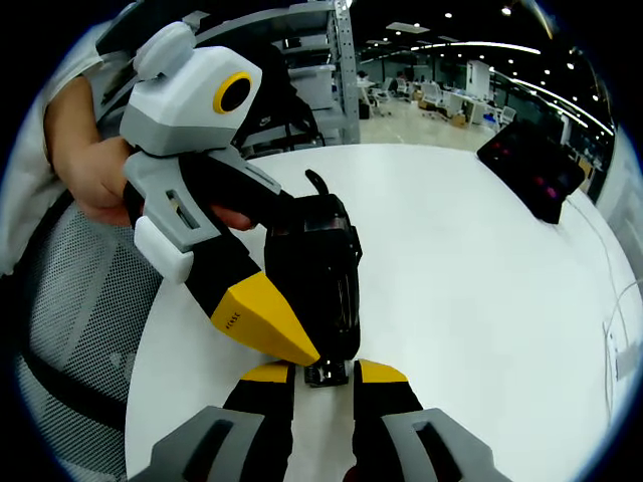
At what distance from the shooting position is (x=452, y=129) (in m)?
2.459

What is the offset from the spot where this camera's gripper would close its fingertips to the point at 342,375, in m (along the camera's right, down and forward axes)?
(0.007, 0.012, -0.009)

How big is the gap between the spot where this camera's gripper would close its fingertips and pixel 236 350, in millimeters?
74

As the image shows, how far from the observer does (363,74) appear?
327.2 cm

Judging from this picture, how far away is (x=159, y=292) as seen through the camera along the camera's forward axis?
0.187 m

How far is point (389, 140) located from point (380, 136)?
0.161 m

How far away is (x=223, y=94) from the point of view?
75 millimetres

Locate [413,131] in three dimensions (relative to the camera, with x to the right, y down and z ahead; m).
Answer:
(1.181, -1.658, 2.301)

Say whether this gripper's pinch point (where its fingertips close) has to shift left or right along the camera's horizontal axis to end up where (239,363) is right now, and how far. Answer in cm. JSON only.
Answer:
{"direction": "left", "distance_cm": 6.7}

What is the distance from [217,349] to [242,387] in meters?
0.088

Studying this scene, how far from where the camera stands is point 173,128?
0.066 m

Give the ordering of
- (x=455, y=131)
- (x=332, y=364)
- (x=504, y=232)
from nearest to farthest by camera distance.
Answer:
(x=332, y=364)
(x=504, y=232)
(x=455, y=131)

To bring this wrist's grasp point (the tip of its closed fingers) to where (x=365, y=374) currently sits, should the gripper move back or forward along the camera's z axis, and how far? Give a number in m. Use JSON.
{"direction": "back", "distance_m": 0.038}

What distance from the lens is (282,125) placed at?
30.05 inches

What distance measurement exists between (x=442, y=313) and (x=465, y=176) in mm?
262

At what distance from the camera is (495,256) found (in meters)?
0.173

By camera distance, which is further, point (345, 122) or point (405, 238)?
point (345, 122)

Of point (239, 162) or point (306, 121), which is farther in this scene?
point (306, 121)

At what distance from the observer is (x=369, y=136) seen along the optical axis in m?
2.195

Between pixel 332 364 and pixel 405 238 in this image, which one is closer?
pixel 332 364

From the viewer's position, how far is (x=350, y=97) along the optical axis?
0.626 metres

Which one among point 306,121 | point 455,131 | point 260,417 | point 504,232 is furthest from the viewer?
point 455,131

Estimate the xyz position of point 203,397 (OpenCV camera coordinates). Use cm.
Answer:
(-9.2, 10.8, 11.6)

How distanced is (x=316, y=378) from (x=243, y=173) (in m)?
0.148

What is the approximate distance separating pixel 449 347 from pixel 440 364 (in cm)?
1.5

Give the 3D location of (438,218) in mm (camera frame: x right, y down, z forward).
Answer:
(129, -42, 215)
